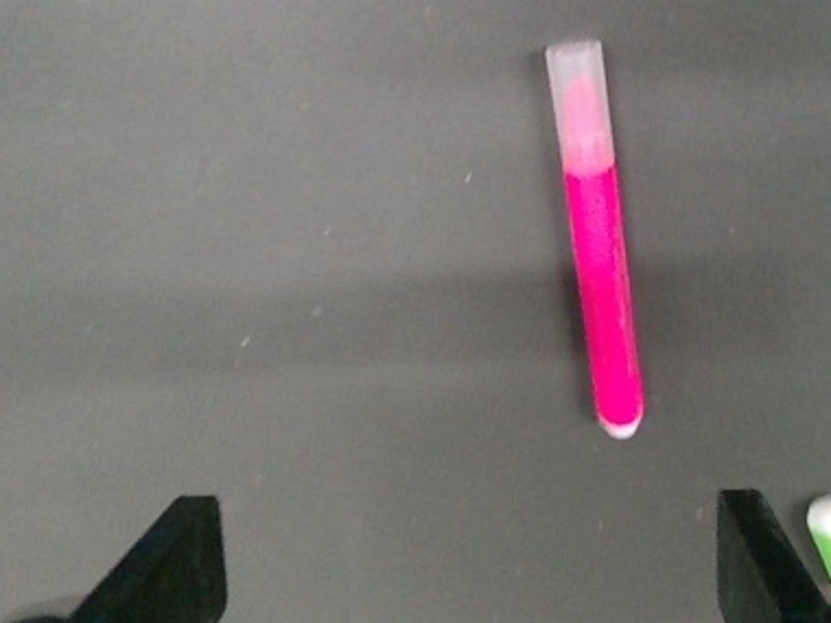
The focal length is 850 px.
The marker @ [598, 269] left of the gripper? No
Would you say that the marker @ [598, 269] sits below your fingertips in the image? No
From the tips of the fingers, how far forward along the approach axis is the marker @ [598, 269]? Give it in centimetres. 9.5
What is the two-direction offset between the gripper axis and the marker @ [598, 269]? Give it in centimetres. right by 3.1 and up by 4.2
